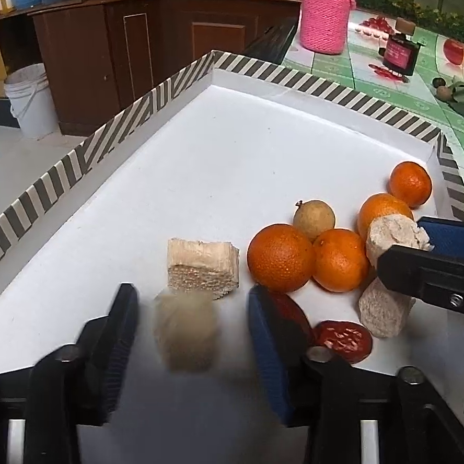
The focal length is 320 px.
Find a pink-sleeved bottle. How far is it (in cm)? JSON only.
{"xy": [327, 4], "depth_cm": 36.6}
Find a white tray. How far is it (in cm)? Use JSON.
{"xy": [194, 460], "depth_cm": 9.6}
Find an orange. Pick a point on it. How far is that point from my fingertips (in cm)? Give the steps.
Where the fingertips would meet: at (190, 301), depth ≈ 13.1 cm
Orange: at (280, 254), depth ≈ 13.0 cm
Forward = object depth − fingertip depth = 13.0 − 13.1 = -0.1 cm
Right of the fingertips ≈ 3.7 cm
Down from the fingertips ≈ -1.9 cm
Distance = √(forward² + right² + down²) = √((-0.1)² + 3.7² + (-1.9)²) = 4.2 cm
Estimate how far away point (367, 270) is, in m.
0.13
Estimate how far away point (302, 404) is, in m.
0.07
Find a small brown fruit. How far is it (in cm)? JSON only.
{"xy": [313, 217], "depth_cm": 15.2}
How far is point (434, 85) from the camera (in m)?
0.38
